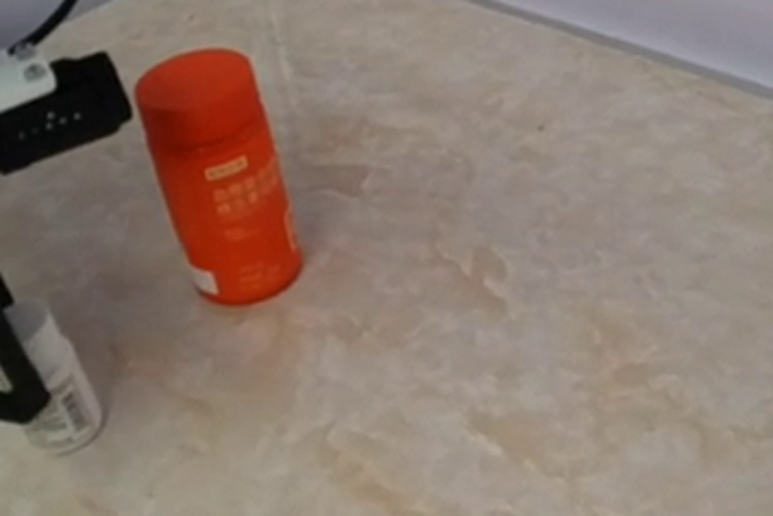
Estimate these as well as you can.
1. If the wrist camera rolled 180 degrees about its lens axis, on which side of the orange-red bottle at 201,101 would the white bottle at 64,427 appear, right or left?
Right.
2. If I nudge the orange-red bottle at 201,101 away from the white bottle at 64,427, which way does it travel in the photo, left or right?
Right.
